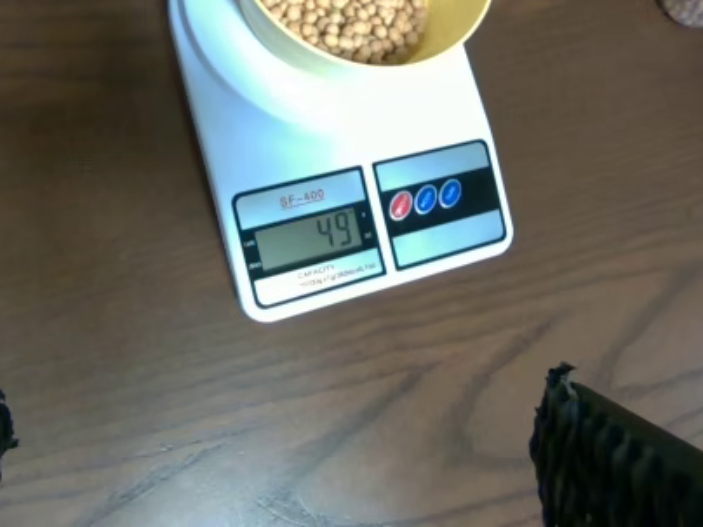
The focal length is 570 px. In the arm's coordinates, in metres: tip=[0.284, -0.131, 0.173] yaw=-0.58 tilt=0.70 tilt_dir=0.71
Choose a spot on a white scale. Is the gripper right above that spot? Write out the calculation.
White scale: at (354, 167)
Going straight down, the gripper lands at: (184, 365)
Offset right in the image ≈ 0.075 m
Offset up in the image ≈ 0.095 m
Image right, in the arm's axes = (cos(yaw), sin(yaw)) = (cos(-0.58), sin(-0.58)) = (0.836, -0.548)
Image up, in the arm's axes = (-sin(yaw), cos(yaw)) = (0.548, 0.836)
Move = offset right × image right + offset up × image up = 0.075 × (0.836, -0.548) + 0.095 × (0.548, 0.836) = (0.115, 0.038) m
Target = tip + move = (0.284, -0.131) + (0.115, 0.038) = (0.399, -0.093) m
Length of the move = √(0.115² + 0.038²) = 0.121 m
Lined up (within 0.02 m)? 0.121 ≥ 0.02, so no
